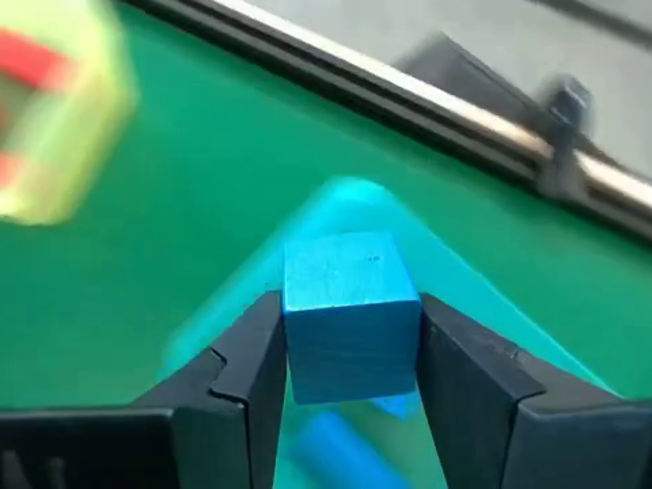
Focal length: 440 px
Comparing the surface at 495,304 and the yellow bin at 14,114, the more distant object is the yellow bin at 14,114.
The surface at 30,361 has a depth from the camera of 24.5 centimetres.
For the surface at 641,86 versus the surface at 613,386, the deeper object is the surface at 641,86.
